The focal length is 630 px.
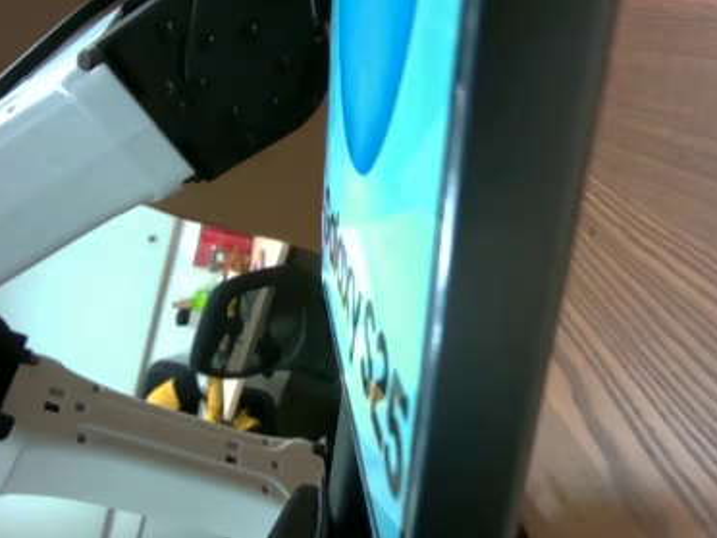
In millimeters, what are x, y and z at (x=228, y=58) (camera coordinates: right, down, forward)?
(-41, -66, 196)

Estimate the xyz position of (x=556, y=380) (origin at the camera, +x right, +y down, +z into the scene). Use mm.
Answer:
(142, 81, 451)

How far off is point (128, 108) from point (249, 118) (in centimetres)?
4.0

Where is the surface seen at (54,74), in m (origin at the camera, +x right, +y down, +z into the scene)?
(-0.100, -0.064, 0.205)

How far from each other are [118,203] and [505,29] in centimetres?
21.3

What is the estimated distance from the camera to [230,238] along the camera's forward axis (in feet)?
7.346

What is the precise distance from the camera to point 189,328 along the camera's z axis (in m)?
2.396

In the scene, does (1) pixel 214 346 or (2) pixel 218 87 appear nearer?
(2) pixel 218 87

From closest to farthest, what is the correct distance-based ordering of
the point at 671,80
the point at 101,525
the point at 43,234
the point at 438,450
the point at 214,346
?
the point at 438,450 < the point at 43,234 < the point at 671,80 < the point at 214,346 < the point at 101,525

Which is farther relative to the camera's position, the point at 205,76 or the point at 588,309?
the point at 588,309

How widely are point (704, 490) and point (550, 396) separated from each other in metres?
0.140

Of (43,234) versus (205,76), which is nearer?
(205,76)

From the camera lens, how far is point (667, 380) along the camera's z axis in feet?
1.181

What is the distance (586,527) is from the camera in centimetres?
39.2

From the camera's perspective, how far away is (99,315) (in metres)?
2.335

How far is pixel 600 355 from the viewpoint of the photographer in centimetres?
41.5

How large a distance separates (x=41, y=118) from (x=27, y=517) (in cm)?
320.5

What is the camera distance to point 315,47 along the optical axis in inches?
7.84

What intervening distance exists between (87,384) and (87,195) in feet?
0.518

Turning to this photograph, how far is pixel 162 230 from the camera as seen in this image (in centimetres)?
227.9

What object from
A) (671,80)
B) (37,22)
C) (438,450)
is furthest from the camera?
(37,22)

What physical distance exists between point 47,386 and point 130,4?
21.6 cm

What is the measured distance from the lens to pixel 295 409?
2.039 m
